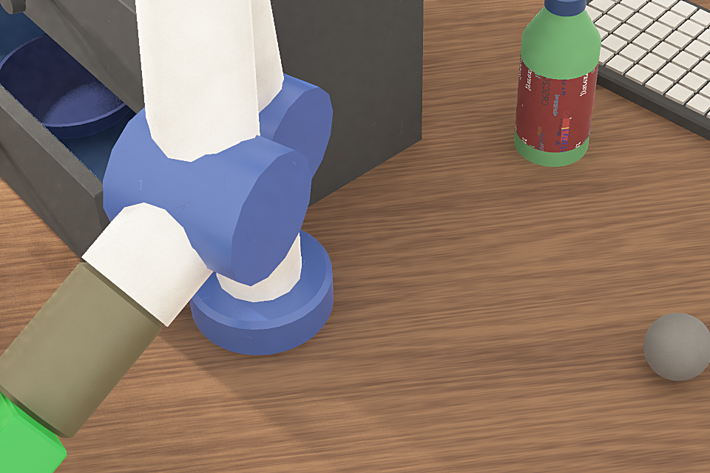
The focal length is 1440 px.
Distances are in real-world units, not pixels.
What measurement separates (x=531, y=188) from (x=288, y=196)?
1.203 feet

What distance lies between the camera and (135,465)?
36.30 inches

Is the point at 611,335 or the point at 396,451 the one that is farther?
the point at 611,335

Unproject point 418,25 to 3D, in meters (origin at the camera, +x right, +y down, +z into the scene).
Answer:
(0.047, -0.154, 1.046)

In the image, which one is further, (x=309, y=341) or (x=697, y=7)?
(x=697, y=7)

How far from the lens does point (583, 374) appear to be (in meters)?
0.96

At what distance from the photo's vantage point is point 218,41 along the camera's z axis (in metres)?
0.72

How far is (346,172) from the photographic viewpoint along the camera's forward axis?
1088 mm

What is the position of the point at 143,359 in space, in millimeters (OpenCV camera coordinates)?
(-144, 84, 982)

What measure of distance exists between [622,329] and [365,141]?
241mm

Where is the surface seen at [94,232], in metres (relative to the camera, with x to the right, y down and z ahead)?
(-0.178, -0.003, 0.978)

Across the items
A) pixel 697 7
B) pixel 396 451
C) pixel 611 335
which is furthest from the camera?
pixel 697 7

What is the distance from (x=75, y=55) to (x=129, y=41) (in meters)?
0.11

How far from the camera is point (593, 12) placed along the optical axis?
1.21 metres

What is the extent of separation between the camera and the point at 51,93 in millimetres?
1156

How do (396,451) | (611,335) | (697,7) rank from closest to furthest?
(396,451) → (611,335) → (697,7)

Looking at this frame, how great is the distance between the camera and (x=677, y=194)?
1.08 meters

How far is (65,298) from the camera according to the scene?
0.74 meters

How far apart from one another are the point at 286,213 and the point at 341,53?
264 mm

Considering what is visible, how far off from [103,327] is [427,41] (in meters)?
0.56

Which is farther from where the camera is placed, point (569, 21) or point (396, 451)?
point (569, 21)

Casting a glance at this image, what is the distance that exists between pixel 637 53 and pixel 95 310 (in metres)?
0.60

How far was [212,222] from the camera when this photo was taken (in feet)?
2.39
